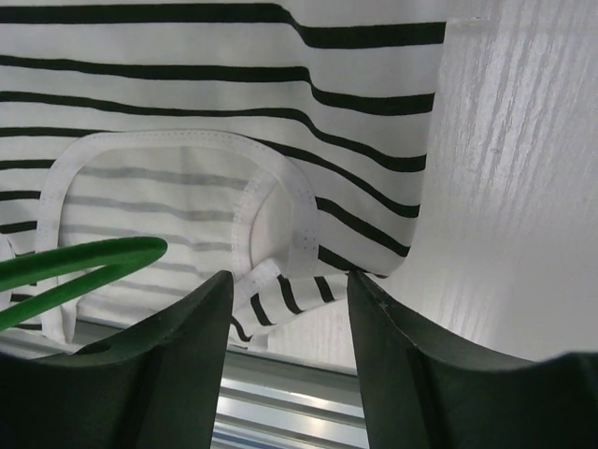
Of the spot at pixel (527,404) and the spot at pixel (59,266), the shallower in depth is the spot at pixel (527,404).
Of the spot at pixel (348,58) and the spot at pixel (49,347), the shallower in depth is the spot at pixel (348,58).
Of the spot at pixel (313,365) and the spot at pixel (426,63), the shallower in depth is the spot at pixel (426,63).
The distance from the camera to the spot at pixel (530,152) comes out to 13.5 cm.
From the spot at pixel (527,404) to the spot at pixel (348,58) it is 9.2 cm.
